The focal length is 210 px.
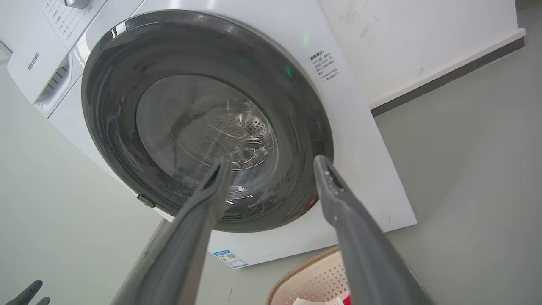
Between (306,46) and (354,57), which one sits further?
(354,57)

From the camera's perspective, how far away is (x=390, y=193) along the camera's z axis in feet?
1.539

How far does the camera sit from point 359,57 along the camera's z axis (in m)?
0.803

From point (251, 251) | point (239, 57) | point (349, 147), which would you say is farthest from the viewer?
point (251, 251)

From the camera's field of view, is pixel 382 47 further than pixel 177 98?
Yes

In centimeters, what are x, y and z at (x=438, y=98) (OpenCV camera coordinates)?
(66.4, -20.7, 80.6)

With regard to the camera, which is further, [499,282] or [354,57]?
[354,57]

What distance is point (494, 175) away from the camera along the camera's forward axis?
0.498 meters

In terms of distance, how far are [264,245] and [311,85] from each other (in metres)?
0.565

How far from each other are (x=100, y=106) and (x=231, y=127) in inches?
9.89

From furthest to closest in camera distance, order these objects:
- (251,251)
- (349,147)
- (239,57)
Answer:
1. (251,251)
2. (349,147)
3. (239,57)

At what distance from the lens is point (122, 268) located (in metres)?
1.234

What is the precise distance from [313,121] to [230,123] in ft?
0.709

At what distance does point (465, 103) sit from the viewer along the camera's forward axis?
0.708 meters

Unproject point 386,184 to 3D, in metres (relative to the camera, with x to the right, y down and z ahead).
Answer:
(0.256, 0.074, 0.456)

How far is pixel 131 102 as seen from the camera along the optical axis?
39.7 cm

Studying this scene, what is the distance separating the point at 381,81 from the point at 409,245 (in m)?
0.623

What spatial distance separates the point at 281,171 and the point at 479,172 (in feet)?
1.740

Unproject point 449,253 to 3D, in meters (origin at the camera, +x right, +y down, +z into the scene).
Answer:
(0.399, 0.227, 0.449)

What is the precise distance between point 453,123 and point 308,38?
677 mm

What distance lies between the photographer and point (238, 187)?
0.532 metres

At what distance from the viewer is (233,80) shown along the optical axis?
328mm

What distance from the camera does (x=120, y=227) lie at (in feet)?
4.143
